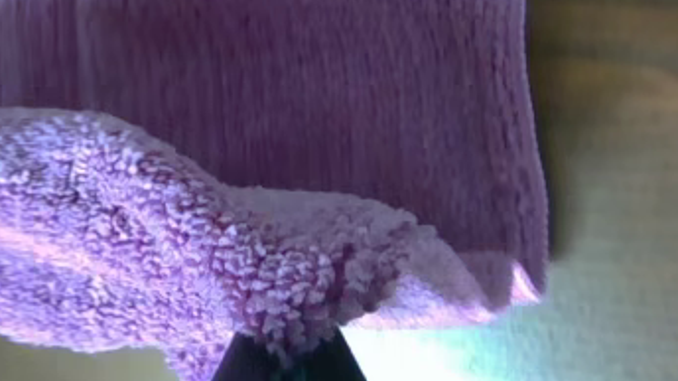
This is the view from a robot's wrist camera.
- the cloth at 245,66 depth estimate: 20 cm
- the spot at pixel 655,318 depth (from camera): 18 cm
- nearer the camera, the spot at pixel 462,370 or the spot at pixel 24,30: the spot at pixel 462,370
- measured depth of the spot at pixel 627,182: 17 cm
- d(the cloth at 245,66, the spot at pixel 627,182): 12 cm
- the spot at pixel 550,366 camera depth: 19 cm
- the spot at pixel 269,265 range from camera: 9 cm
